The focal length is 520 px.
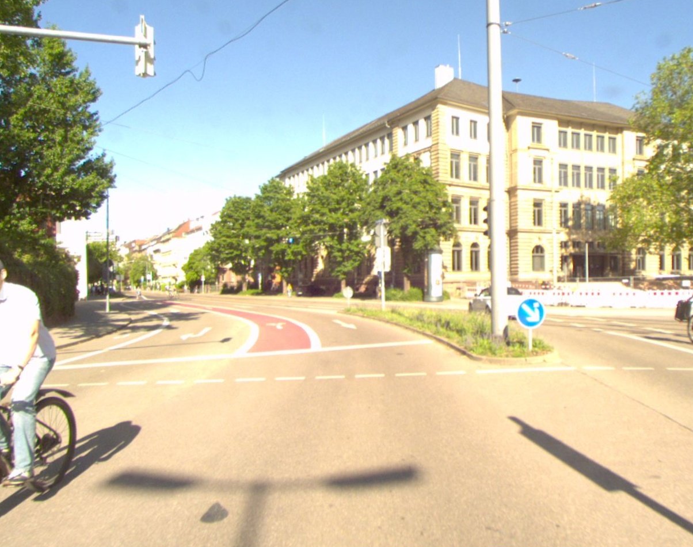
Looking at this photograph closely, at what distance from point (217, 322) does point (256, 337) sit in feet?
28.6

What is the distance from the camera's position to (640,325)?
1792 cm

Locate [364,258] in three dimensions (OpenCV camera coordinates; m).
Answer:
(2.59, -1.76, 63.97)

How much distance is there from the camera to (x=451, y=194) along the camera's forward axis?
51.2 metres

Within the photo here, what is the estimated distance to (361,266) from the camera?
65853mm

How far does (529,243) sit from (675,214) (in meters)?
16.5

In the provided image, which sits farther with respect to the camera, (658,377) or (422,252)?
(422,252)

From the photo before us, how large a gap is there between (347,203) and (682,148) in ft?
98.9

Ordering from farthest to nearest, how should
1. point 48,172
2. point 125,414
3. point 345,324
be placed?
point 48,172, point 345,324, point 125,414

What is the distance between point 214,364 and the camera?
40.6 feet

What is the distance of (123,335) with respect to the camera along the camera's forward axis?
71.5 ft

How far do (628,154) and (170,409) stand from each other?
207 ft

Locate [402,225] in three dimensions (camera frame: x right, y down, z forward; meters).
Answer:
(4.68, -3.79, 41.97)

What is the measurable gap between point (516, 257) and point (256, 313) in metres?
31.9

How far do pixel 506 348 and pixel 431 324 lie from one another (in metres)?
6.55

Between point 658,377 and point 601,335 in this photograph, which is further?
point 601,335

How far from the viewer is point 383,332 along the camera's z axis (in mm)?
17871

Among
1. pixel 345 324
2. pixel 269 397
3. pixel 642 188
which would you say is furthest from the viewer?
pixel 642 188

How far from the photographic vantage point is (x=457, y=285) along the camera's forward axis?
168 feet

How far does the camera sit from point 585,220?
56.2 m

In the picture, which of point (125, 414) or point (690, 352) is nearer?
point (125, 414)

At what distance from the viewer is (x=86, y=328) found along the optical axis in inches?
923

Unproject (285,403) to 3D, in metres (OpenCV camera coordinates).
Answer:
(-0.86, 1.92, 7.78)
